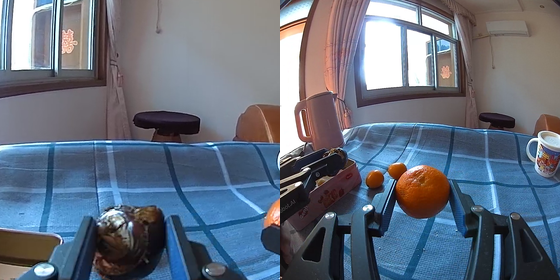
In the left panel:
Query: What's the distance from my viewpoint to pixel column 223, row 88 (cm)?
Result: 238.0
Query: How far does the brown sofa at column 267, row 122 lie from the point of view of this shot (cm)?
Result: 130.6
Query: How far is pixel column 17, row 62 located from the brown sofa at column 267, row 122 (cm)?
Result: 159.7
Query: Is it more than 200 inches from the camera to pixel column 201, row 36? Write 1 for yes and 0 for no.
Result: 0
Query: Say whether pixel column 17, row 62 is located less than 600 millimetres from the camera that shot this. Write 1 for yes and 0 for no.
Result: 0
